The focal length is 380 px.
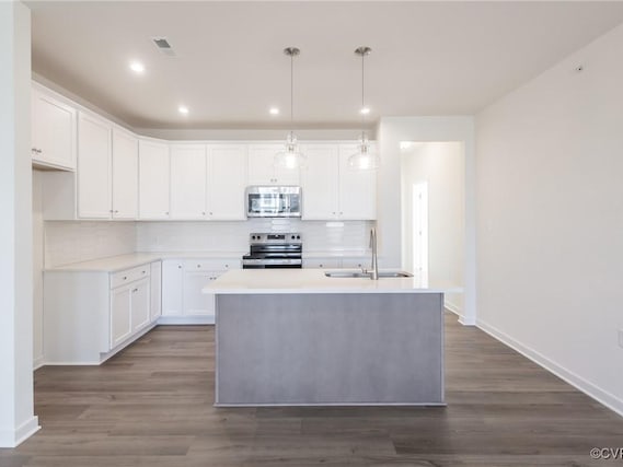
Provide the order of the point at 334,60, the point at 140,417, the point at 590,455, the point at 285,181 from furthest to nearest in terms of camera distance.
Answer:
the point at 285,181 > the point at 334,60 > the point at 140,417 > the point at 590,455

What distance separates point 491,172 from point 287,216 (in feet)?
8.25

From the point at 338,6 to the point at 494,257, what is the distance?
3.21 m

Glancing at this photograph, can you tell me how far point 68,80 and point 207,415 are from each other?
3352mm

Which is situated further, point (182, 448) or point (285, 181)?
point (285, 181)

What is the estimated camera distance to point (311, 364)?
9.00ft

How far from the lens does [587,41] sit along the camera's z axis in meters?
2.87

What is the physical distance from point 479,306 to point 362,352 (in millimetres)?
2645

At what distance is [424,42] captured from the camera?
288cm

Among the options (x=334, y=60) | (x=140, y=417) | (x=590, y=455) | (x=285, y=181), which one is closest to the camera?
(x=590, y=455)

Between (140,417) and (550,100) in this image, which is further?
(550,100)

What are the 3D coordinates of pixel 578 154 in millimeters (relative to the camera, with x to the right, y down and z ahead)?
(2121, -626, 3045)

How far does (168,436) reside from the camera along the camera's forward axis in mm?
2345

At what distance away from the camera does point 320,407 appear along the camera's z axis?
271cm

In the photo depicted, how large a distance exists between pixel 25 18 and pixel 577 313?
442 cm

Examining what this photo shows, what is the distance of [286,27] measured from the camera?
8.79 feet

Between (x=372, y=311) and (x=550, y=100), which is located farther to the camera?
(x=550, y=100)

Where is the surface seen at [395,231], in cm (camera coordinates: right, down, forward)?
(106, -3, 481)

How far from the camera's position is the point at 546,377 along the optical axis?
3.23 metres

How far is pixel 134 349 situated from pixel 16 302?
1918mm

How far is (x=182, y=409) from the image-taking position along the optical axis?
2683 millimetres

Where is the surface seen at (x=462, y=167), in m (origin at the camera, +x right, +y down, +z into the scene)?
(1.93, -0.84, 4.89)

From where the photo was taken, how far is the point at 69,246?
392cm
